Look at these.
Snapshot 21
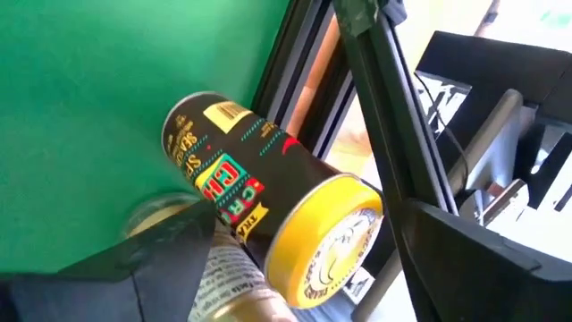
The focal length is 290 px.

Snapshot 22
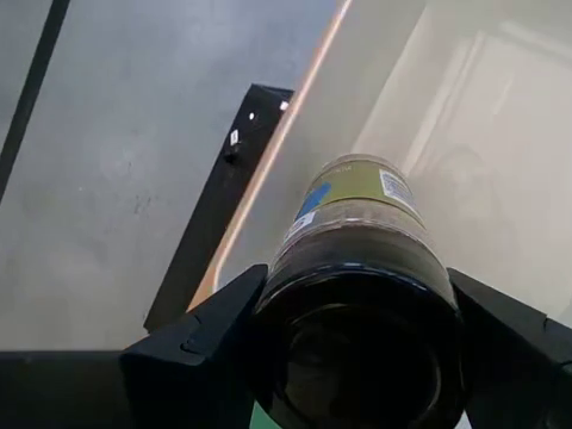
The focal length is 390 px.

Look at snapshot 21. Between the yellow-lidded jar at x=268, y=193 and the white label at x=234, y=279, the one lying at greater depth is the white label.
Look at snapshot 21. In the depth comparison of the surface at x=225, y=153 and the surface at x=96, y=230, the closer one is the surface at x=225, y=153.
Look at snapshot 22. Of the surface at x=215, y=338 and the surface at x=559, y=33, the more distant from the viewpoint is the surface at x=559, y=33.
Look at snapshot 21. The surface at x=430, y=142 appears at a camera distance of 113 millimetres.
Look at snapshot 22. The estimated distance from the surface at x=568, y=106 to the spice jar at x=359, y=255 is 150 millimetres.
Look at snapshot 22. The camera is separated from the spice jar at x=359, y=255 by 72 millimetres.
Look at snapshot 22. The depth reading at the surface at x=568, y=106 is 159 millimetres.
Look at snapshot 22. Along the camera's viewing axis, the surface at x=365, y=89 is 167 millimetres out.
